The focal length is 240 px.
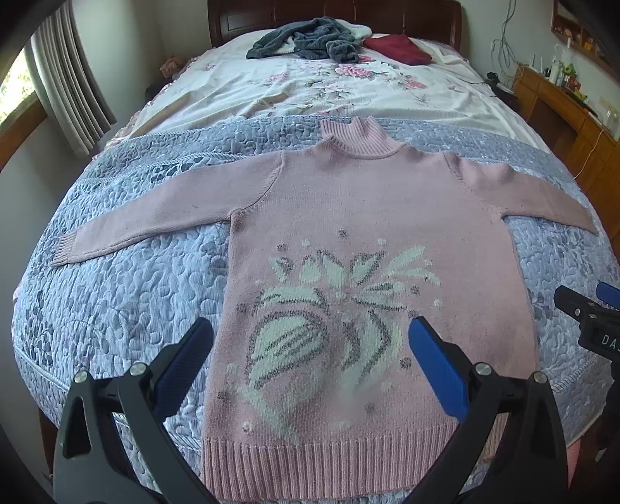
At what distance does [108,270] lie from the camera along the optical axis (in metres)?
0.291

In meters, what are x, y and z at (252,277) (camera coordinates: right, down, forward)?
(-0.072, 0.028, 0.288)

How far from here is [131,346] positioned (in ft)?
0.734

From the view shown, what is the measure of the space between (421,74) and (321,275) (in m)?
1.013

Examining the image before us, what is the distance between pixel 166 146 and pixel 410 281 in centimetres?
63.9

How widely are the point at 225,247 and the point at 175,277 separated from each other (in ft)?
0.274

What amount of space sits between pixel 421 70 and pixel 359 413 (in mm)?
1217

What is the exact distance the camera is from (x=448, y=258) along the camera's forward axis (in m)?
0.299

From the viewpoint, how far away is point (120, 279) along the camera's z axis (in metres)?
0.276

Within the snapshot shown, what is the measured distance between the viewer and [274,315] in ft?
0.841

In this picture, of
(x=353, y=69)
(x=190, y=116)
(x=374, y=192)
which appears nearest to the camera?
(x=374, y=192)

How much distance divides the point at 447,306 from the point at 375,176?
0.863 feet

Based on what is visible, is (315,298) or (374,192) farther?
(374,192)

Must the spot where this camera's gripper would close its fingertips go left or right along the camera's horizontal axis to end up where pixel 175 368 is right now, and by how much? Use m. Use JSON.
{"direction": "left", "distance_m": 0.052}

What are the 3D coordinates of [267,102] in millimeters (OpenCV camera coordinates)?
(-125, -434, 574)

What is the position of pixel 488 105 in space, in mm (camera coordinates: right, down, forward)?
(717, -606, 616)

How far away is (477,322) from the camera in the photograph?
0.787 feet

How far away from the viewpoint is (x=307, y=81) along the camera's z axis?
2.193 feet

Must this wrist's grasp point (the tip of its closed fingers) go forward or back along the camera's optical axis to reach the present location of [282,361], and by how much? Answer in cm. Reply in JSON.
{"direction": "forward", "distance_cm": 9.2}

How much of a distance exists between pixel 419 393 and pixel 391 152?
429mm

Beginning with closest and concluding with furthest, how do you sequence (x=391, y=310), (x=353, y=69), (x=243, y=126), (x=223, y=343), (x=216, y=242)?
(x=223, y=343) < (x=391, y=310) < (x=216, y=242) < (x=243, y=126) < (x=353, y=69)

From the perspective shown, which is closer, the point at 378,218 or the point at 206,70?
the point at 378,218

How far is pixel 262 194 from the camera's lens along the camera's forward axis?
1.248 feet

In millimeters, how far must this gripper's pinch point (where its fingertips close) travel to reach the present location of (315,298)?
137

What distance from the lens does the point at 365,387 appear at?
21.7 cm

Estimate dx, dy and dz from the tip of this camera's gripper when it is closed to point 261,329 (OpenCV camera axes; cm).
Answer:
(-5.4, 4.6, 11.6)

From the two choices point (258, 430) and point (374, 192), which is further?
point (374, 192)
